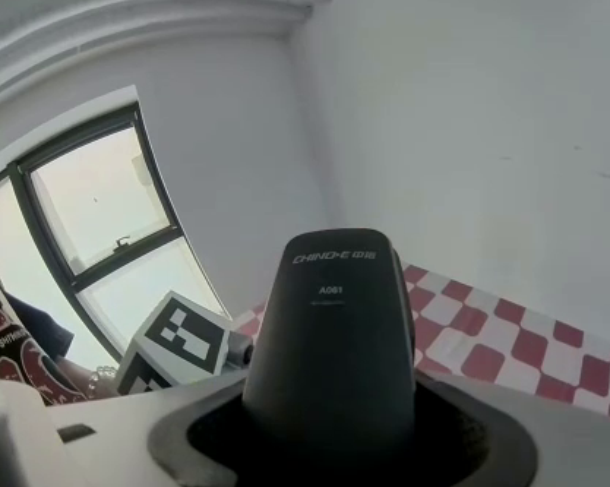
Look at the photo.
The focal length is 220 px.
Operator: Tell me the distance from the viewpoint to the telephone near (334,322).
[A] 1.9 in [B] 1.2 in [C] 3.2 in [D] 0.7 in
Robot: [C] 3.2 in
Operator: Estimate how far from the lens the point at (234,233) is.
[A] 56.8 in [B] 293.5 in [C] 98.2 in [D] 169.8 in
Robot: [A] 56.8 in
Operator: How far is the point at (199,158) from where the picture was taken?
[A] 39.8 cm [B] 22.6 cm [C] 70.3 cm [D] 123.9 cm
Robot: [D] 123.9 cm
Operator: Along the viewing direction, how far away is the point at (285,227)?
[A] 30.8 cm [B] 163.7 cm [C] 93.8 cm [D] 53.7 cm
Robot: [B] 163.7 cm
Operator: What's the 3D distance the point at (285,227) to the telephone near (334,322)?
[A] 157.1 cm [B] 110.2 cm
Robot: [A] 157.1 cm
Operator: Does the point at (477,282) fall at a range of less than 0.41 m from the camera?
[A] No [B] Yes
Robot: [A] No
